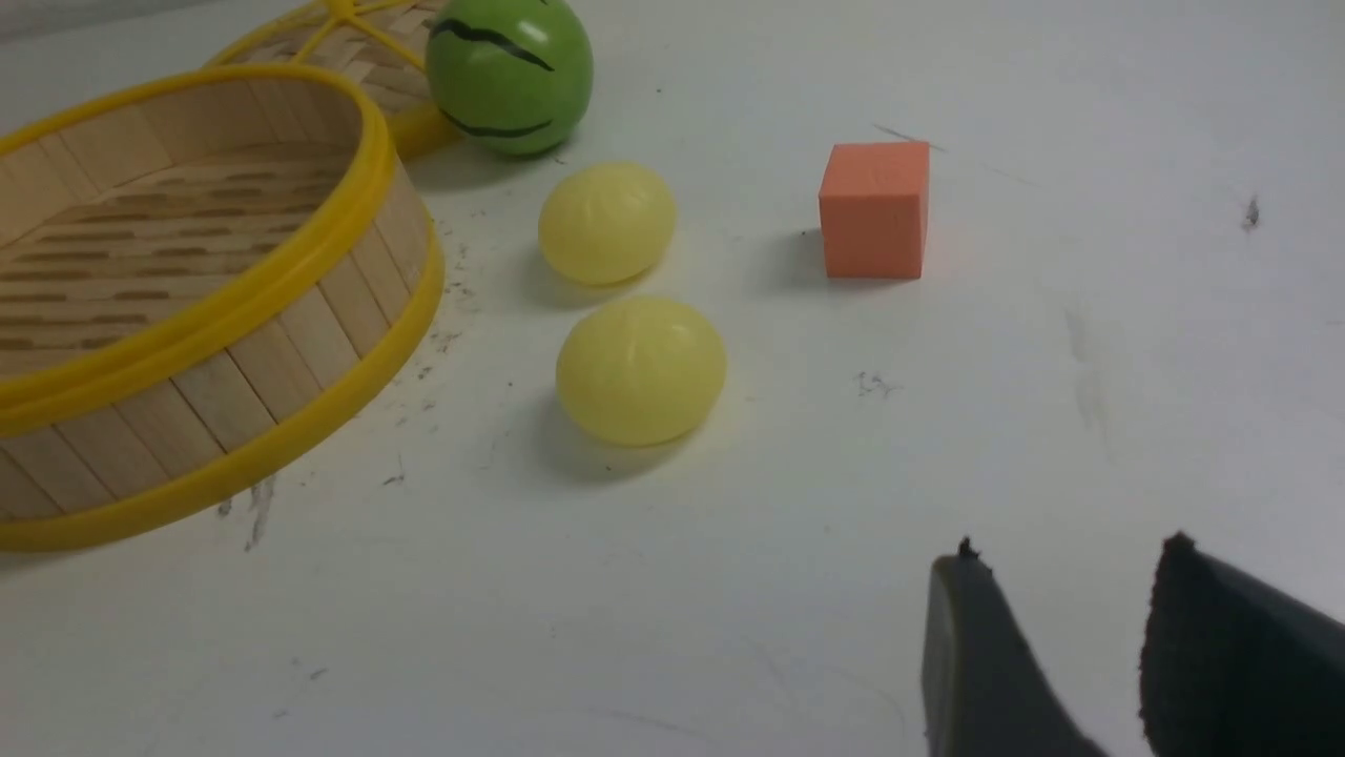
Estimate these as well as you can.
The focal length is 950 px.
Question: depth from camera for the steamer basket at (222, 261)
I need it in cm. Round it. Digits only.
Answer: 38

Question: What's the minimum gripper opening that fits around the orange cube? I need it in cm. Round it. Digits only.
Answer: 4

